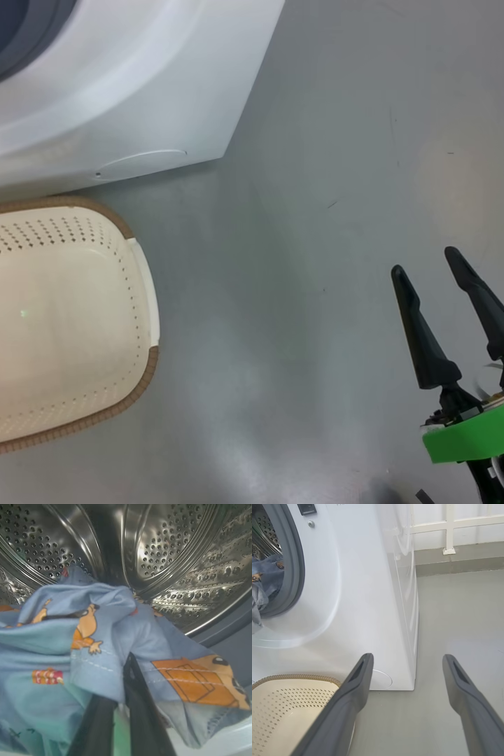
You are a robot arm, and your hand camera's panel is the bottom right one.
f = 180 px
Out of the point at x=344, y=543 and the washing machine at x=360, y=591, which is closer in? I'd say the point at x=344, y=543.
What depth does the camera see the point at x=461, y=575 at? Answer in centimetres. Looks like 87.2cm.
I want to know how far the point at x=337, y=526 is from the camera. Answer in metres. About 0.219m.
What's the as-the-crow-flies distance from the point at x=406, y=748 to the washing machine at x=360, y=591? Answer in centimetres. Close to 36.2cm.
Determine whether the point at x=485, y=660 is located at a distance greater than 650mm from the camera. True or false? false
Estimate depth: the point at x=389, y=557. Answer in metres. 0.242m or so.
